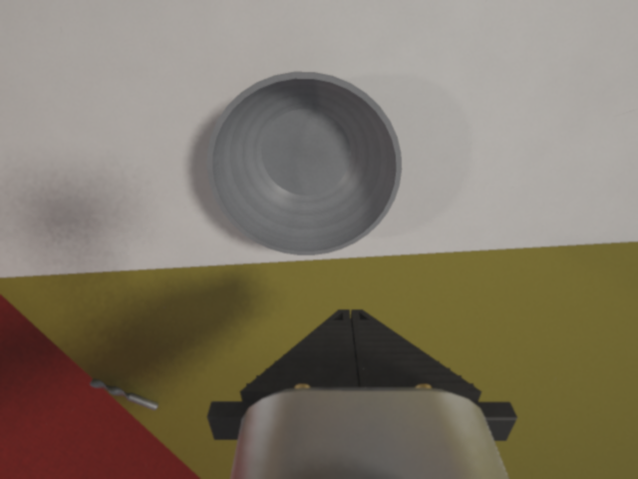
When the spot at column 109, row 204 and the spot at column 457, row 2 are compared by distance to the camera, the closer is the spot at column 457, row 2.
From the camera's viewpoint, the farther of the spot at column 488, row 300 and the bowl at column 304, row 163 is the spot at column 488, row 300.
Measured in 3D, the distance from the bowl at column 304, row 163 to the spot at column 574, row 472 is 53 cm.
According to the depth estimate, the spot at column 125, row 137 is 22 cm from the camera.
